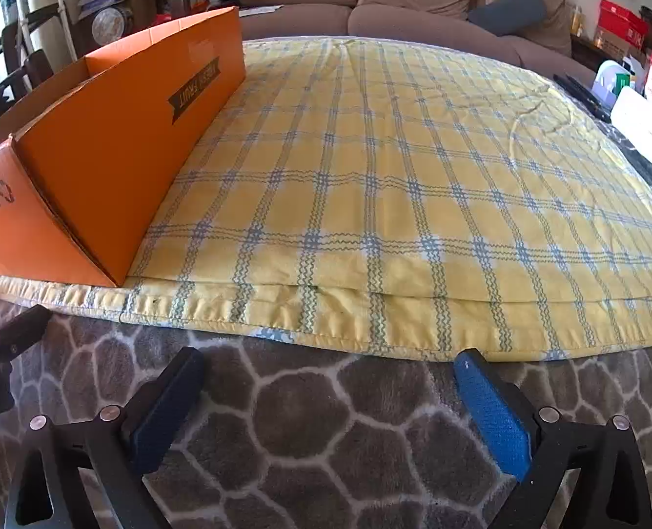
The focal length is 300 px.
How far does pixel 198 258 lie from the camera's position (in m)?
0.133

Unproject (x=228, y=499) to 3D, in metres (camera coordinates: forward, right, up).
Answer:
(0.077, -0.034, -0.082)

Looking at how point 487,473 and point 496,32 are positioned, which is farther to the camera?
point 496,32

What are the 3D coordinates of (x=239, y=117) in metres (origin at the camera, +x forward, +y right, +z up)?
(0.212, -0.069, 0.117)

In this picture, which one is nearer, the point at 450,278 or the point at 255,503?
the point at 255,503

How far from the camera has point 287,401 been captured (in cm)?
10.0

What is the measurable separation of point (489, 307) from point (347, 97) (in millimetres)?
209

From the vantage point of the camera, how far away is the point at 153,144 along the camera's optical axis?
13.8 cm

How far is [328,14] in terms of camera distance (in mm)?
745

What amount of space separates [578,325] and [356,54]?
0.385 m

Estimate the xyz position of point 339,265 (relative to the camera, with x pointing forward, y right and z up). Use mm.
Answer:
(126, 6, 0)

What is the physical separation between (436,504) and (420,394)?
0.043 metres

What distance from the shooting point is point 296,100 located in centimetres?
22.8

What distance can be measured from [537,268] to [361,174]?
110 mm

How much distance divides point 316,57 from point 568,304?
36.9 cm

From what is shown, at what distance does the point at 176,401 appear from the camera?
0.267ft

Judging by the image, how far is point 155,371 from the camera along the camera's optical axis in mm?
106

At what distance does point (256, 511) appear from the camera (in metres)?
0.075

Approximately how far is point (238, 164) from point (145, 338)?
0.384 feet

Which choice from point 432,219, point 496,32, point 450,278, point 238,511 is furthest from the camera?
point 496,32

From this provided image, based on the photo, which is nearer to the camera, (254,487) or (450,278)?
(254,487)

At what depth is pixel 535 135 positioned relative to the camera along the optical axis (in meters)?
0.216

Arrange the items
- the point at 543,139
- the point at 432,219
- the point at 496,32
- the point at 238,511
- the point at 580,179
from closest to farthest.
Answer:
the point at 238,511 → the point at 432,219 → the point at 580,179 → the point at 543,139 → the point at 496,32
